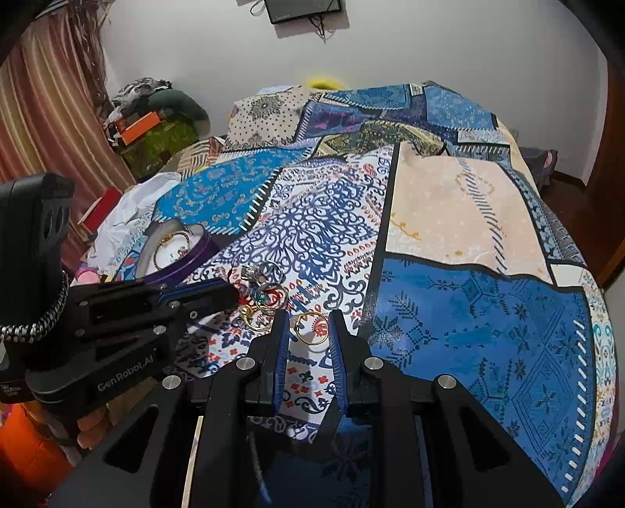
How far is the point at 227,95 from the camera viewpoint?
1.325 metres

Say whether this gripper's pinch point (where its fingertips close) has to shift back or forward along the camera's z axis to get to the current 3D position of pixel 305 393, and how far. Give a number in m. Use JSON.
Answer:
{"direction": "back", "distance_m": 0.025}

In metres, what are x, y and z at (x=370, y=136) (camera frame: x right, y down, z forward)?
(0.122, -0.226, 0.394)

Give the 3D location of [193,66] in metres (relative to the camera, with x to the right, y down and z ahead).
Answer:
(-0.767, -1.332, 1.144)

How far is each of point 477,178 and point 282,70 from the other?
4.654 ft

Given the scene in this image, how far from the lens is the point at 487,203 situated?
7.64 inches

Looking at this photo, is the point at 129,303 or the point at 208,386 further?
the point at 129,303

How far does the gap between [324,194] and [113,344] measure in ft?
0.644

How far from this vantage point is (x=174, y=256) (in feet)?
0.816

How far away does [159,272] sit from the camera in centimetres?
21.7

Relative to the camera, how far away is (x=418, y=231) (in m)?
0.183

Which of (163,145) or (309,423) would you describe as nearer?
(309,423)

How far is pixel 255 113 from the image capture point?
0.573 metres

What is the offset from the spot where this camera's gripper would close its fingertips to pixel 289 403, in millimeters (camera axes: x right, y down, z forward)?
(-8, 32, -30)

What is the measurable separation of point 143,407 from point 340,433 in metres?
0.076

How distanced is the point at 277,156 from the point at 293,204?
0.876 ft

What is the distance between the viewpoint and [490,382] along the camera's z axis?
82mm

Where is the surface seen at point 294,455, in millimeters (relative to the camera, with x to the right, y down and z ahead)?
(-4, 81, 75)

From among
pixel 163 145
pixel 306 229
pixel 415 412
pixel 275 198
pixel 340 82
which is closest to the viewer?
pixel 415 412

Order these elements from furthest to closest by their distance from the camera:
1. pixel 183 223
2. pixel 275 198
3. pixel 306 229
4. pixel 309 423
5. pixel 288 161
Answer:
1. pixel 288 161
2. pixel 275 198
3. pixel 183 223
4. pixel 306 229
5. pixel 309 423

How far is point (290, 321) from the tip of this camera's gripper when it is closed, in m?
0.021

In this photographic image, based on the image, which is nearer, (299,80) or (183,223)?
(183,223)

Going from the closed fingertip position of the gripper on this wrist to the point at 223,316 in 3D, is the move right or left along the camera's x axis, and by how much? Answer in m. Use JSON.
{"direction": "left", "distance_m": 0.058}

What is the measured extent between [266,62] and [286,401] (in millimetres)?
1625

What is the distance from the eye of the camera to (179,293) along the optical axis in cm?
14.0

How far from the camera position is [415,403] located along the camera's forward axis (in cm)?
6.1

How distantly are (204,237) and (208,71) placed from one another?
1654 mm
